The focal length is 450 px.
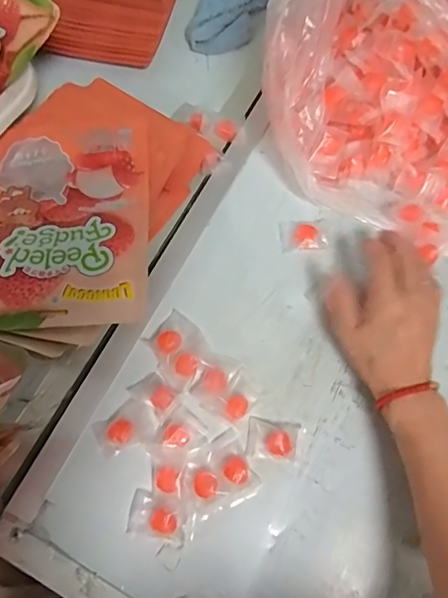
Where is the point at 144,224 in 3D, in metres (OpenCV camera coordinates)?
(-0.073, -0.068, 0.406)

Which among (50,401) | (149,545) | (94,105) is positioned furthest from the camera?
(94,105)

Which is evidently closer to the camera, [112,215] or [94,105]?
[112,215]

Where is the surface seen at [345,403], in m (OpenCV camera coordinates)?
(0.110, 0.094, 0.404)

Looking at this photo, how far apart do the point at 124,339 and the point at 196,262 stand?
0.103 m

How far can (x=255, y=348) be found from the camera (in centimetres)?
42.3

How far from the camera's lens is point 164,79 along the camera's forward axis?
1.756ft

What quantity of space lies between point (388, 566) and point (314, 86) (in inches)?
16.68

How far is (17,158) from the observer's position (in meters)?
0.451

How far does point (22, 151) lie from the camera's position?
1.483 feet

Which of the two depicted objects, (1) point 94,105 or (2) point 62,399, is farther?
(1) point 94,105

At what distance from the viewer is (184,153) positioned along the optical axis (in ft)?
1.518

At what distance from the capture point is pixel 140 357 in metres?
0.415

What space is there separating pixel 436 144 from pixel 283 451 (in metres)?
0.340

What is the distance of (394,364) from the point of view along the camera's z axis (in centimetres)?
36.5

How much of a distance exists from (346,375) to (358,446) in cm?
6.2

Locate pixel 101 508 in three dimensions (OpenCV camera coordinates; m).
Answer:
(-0.104, 0.177, 0.377)

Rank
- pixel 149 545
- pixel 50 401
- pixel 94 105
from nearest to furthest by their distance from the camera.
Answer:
pixel 149 545
pixel 50 401
pixel 94 105

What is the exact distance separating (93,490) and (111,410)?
67 millimetres

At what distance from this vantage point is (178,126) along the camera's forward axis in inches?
18.03

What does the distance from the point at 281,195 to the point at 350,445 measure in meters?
0.253

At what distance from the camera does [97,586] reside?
35.8 centimetres

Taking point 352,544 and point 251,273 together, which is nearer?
point 352,544
